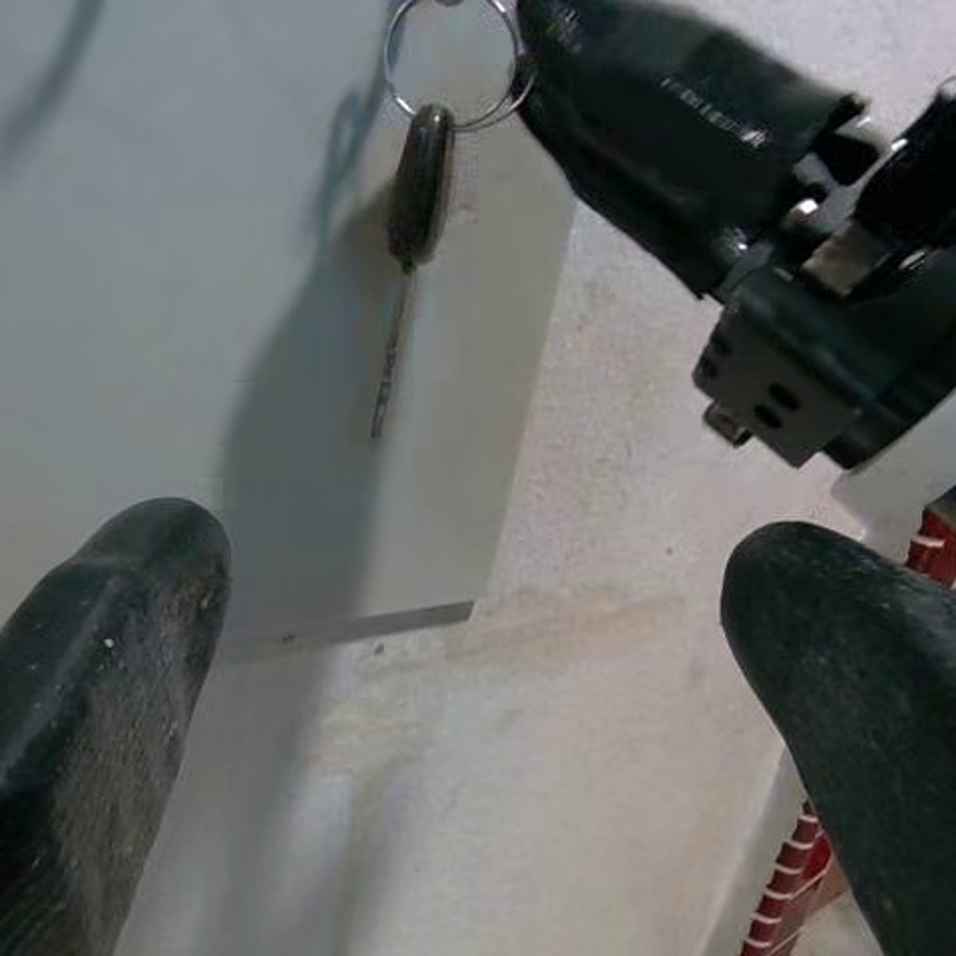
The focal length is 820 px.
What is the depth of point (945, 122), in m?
0.12
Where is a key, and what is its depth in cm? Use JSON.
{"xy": [421, 188], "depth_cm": 18.8}
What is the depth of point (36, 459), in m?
0.18
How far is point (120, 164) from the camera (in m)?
0.17
